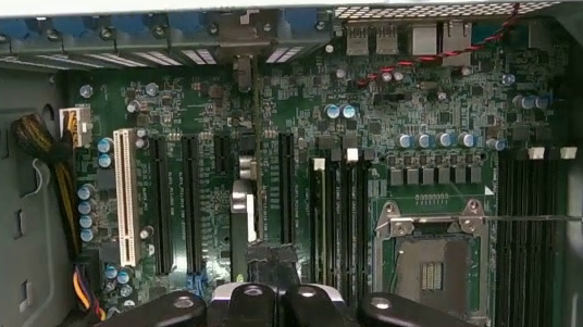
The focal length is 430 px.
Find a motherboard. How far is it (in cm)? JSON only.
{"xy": [339, 156], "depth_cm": 25.9}
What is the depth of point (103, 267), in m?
0.279
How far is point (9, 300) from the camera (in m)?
0.207
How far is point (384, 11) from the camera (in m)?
0.221
